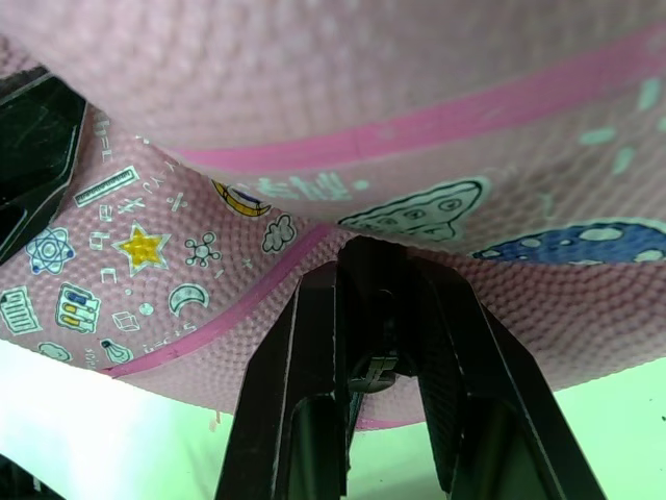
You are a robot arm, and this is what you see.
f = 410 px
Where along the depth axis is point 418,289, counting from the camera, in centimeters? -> The camera is 8.3 centimeters from point 418,289.
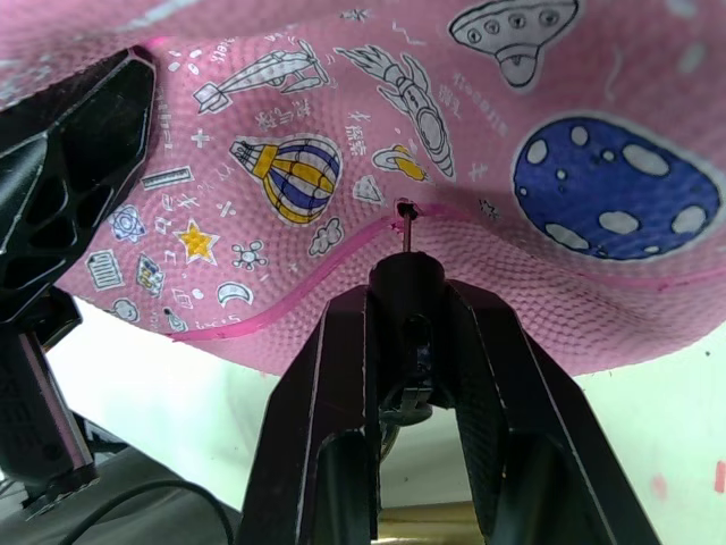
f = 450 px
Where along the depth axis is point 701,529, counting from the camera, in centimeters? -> The camera is 14.7 centimeters from point 701,529.
